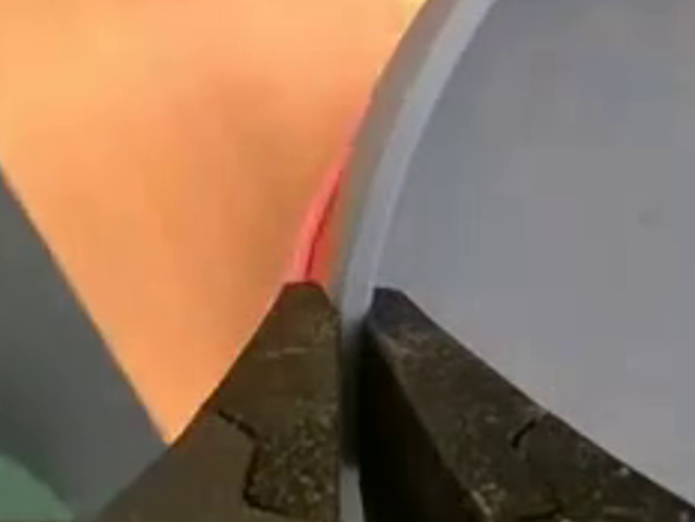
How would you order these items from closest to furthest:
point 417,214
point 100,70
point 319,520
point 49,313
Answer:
point 319,520 → point 417,214 → point 100,70 → point 49,313

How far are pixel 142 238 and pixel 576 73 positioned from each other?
167 millimetres

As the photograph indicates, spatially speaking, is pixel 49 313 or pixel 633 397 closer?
pixel 633 397

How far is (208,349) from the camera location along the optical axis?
0.280m

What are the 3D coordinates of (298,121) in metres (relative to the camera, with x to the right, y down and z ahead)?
(-0.016, -0.042, 0.290)

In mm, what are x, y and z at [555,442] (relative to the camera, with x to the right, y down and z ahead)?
(14, 12, 71)

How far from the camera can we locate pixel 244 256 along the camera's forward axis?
0.284 m

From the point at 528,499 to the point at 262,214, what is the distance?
0.227 meters

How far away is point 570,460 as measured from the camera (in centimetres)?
6.9

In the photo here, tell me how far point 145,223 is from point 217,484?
0.215m

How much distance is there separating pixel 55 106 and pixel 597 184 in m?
0.171

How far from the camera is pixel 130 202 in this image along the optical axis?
10.65 inches

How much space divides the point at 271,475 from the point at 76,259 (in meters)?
0.211

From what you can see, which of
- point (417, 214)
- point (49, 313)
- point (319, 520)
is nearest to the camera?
point (319, 520)

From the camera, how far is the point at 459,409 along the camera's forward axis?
7.6cm

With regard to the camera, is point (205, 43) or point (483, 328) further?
point (205, 43)

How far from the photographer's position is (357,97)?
296 mm

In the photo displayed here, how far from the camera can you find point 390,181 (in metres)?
0.097

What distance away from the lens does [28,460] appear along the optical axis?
0.370 metres

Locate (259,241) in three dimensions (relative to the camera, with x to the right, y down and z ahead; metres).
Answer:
(-0.027, -0.006, 0.286)

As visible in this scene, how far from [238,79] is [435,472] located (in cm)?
22.7

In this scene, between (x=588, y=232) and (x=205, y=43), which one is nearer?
(x=588, y=232)

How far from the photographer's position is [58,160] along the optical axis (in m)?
0.263
